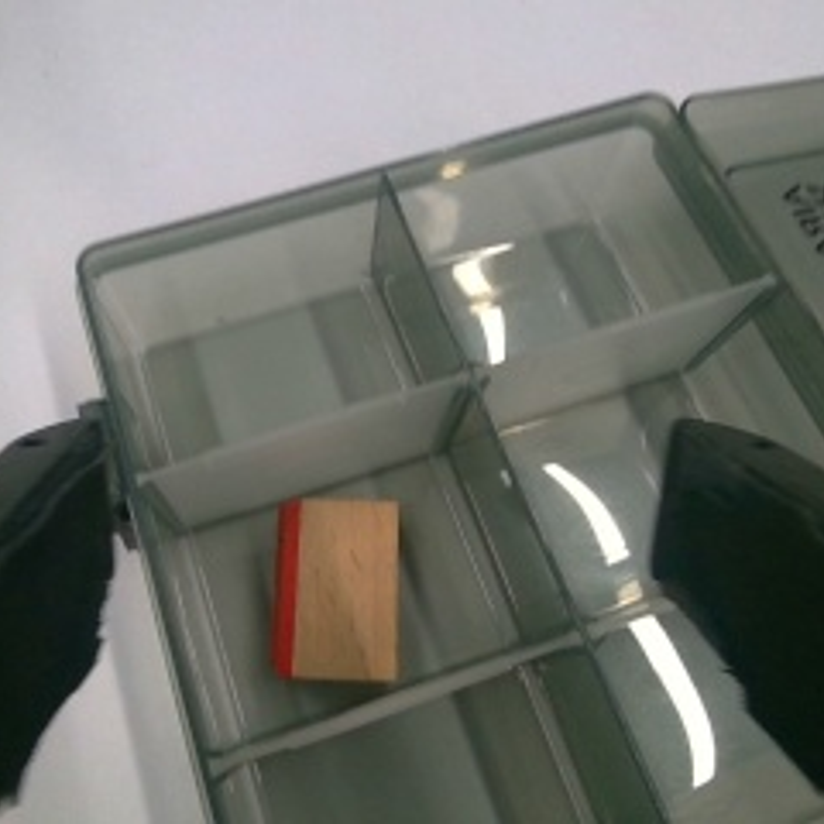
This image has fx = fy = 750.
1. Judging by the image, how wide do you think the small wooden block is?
about 2.4 cm
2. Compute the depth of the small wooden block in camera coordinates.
about 14.7 cm
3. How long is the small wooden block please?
about 3.5 cm
